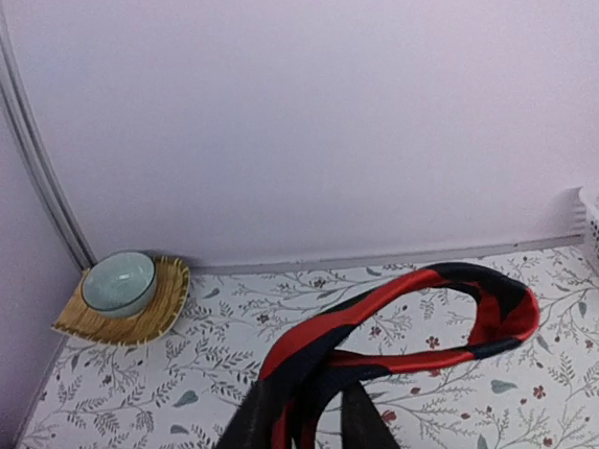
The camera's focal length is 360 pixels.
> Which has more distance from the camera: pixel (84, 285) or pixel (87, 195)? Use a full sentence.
Of the pair pixel (87, 195) and pixel (84, 285), the one farther out is pixel (87, 195).
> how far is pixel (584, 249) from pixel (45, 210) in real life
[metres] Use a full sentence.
A straight line from pixel (45, 210) to pixel (584, 249) would be 0.862 meters long.
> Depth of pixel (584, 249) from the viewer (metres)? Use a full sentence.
The image puts pixel (584, 249) at a depth of 0.434 meters.
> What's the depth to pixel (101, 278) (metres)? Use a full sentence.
Pixel (101, 278) is at a depth of 0.458 meters.
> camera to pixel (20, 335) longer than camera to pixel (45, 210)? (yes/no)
no
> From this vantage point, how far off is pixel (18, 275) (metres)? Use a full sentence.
Pixel (18, 275) lies at roughly 0.413 meters from the camera.
